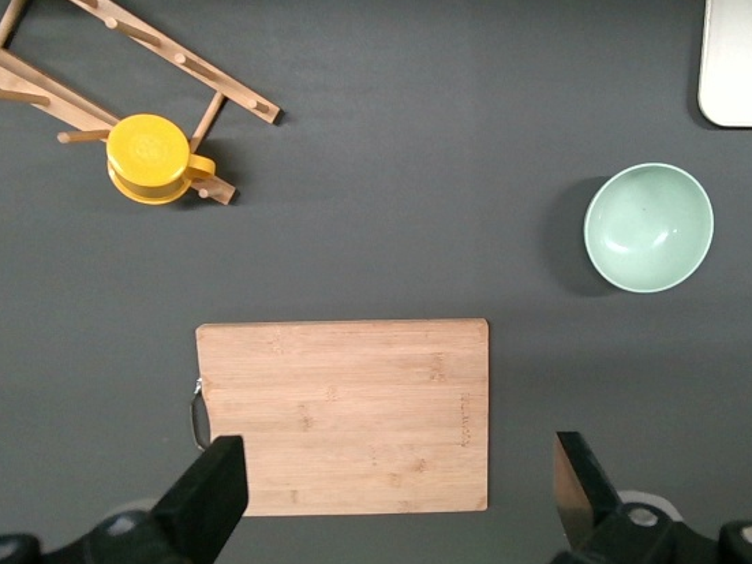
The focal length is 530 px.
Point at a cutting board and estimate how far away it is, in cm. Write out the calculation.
Position in the image: (359, 418)
Endpoints: (209, 420), (487, 415)
Apparent size = √((487 - 209)² + (420 - 415)²) = 278 px
Physical size ≈ 32.4 cm
Depth = focal length × physical size / apparent size = 530 × 32.4 / 278 = 61.8 cm
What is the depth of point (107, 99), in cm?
55.8
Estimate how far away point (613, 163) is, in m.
0.583
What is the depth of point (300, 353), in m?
0.600
